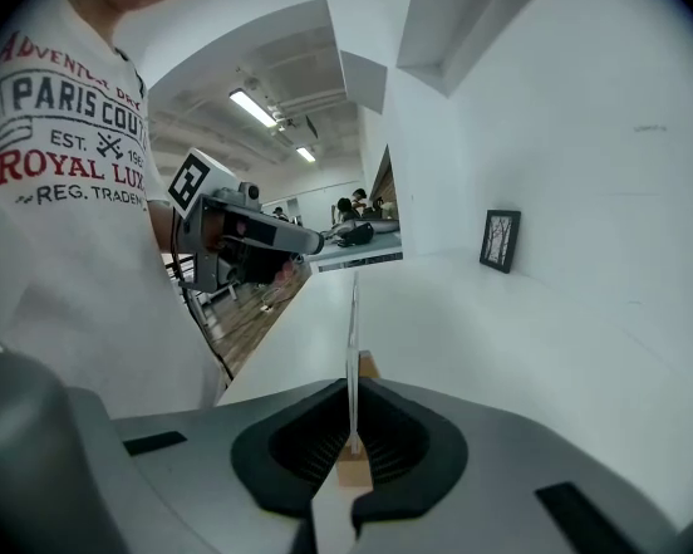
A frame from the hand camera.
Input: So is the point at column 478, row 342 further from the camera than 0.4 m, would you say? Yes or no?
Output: no
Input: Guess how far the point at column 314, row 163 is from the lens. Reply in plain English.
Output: The depth is 4.51 m.
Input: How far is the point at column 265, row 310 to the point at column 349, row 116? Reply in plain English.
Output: I'd say 3.92 m.
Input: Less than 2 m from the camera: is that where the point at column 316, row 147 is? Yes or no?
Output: no
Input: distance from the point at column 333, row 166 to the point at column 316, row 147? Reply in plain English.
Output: I'd say 0.66 m.
